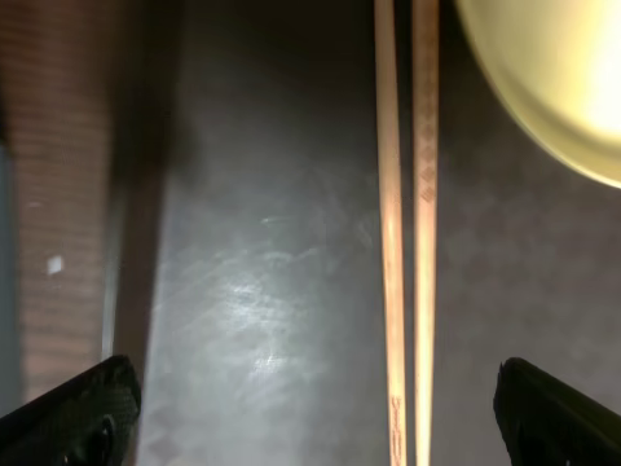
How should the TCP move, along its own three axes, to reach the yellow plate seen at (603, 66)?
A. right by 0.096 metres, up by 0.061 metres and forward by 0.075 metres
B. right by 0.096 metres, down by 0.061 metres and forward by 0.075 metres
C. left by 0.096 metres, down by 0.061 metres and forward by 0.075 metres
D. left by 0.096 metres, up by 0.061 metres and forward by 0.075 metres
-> A
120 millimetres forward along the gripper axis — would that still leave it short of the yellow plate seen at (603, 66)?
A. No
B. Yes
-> A
